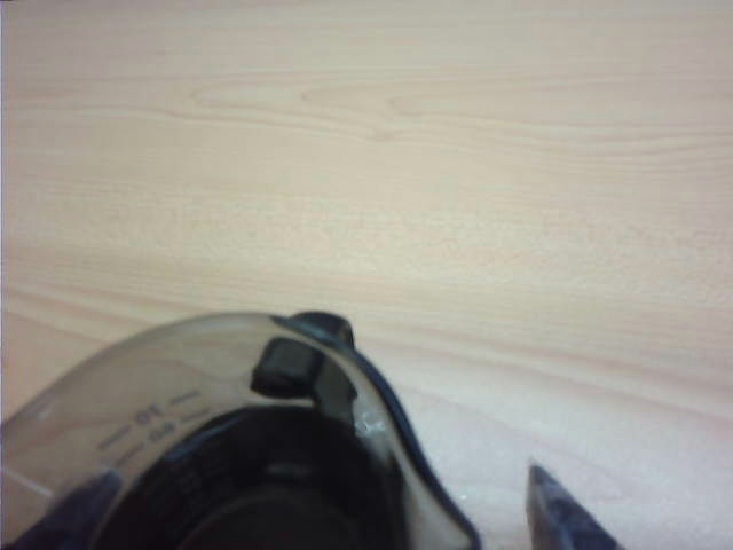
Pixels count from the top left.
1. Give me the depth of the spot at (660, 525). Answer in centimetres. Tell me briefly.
11.0 centimeters.
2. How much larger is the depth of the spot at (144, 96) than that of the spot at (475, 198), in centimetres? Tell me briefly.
Something like 10.2 centimeters.
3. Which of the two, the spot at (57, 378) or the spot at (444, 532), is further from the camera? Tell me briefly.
The spot at (57, 378) is deeper.
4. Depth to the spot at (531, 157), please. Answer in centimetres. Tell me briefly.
The depth is 21.3 centimeters.
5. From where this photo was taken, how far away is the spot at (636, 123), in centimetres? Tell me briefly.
About 22.2 centimeters.
